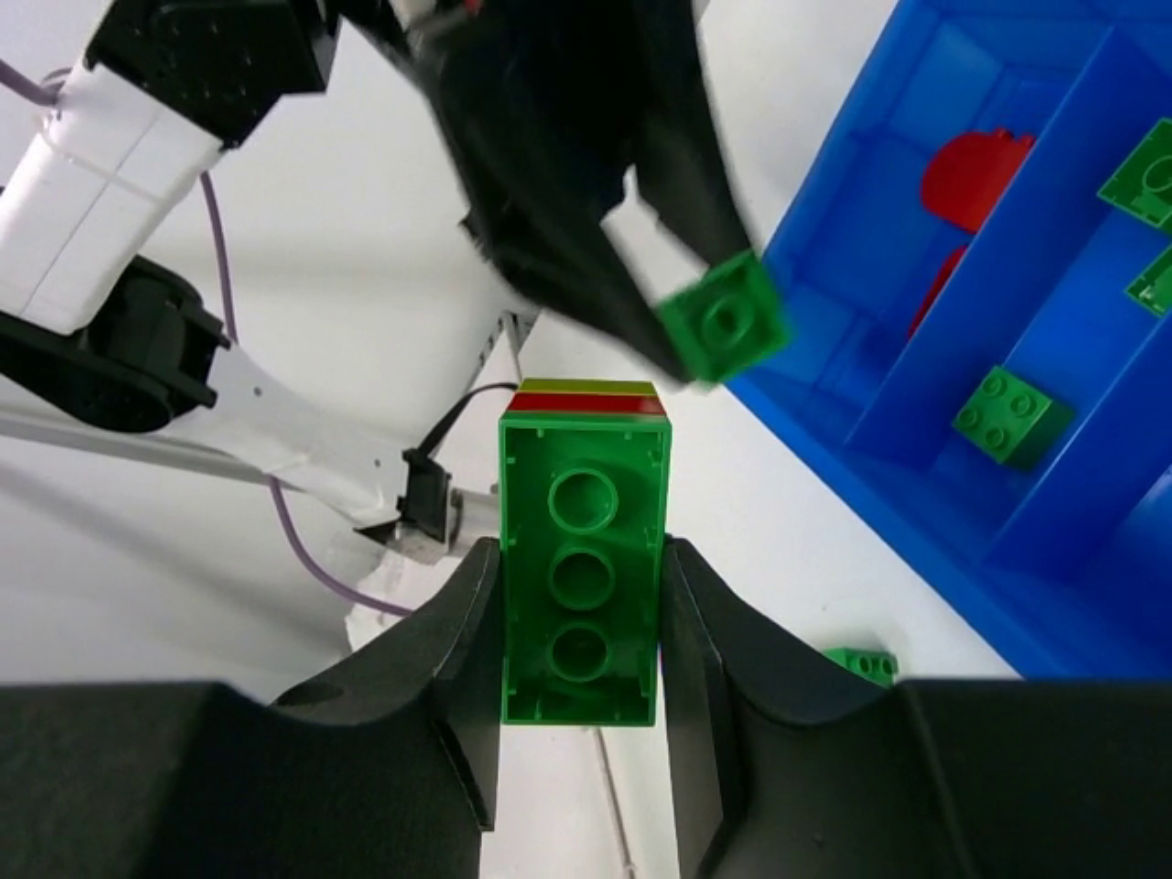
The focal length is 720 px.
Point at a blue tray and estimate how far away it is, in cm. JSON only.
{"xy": [1052, 557], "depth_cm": 25.9}
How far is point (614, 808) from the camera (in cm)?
49.4
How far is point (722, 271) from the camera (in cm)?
22.1
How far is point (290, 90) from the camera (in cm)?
26.8
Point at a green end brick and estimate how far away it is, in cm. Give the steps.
Location: (722, 321)
Opposite edges: (676, 349), (777, 292)
Size in pixels = √((777 − 676)² + (349 − 292)²) = 116 px
True size ≈ 3.6 cm
Distance from the camera = focal length × true size / size in pixels = 720 × 3.6 / 116 = 22.3 cm
